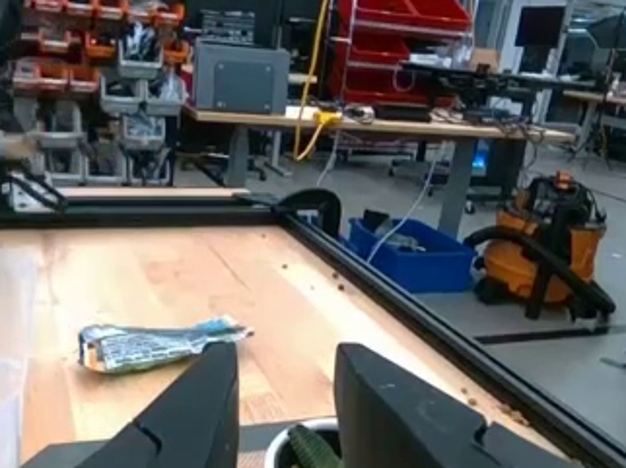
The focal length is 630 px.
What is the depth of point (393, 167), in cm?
472.8
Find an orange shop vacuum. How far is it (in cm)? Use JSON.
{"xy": [545, 235], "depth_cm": 263.3}
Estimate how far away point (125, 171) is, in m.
2.454
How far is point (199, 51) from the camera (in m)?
2.289
